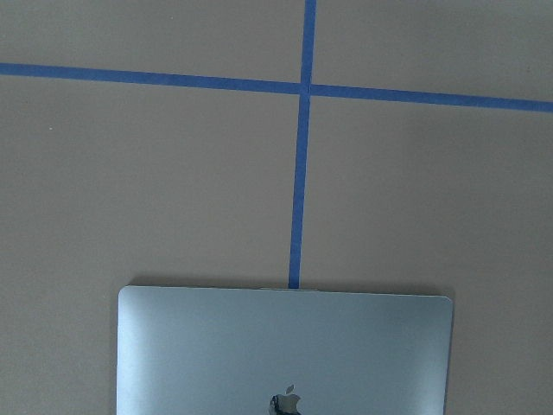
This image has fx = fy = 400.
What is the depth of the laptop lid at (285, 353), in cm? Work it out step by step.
Actual size ≈ 29.6 cm
Edges: (117, 350), (447, 356)
Apparent size = √((447 − 117)² + (356 − 350)²) = 330 px
Distance from the camera = focal length × actual size / apparent size = 400 × 29.6 / 330 = 35.9 cm
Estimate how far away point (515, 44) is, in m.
0.362
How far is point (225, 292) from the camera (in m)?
0.352
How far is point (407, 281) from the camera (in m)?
0.372
